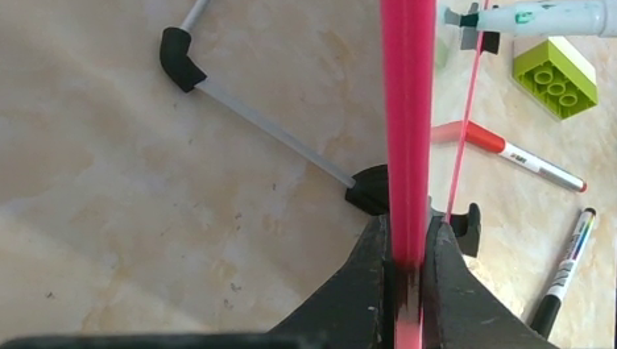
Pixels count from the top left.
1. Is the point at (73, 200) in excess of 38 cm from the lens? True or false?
false
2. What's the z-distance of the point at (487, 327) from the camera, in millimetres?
approximately 81 mm
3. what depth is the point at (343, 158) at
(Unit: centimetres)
approximately 27.4 cm
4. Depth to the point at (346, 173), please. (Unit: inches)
approximately 10.7 in
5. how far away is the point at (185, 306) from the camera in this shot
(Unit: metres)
approximately 0.209 m
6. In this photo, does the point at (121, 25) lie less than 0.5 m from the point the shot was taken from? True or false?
true
